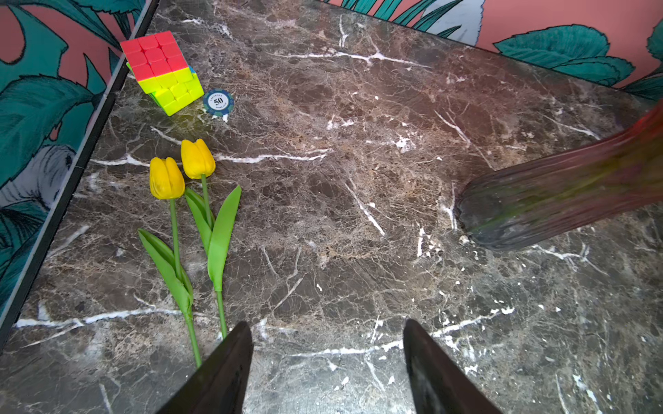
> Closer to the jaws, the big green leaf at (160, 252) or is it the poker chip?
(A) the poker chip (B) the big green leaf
B
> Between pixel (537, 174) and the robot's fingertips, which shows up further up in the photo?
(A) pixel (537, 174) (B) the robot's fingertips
A
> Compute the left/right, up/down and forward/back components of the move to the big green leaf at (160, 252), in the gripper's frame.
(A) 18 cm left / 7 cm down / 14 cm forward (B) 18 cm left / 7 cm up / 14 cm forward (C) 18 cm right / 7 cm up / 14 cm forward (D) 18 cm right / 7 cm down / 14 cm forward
A
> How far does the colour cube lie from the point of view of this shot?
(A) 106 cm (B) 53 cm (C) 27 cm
C
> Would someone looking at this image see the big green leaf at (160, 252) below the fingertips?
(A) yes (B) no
B
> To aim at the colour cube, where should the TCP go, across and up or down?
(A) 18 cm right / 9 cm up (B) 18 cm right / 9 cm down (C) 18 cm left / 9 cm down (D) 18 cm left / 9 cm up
D
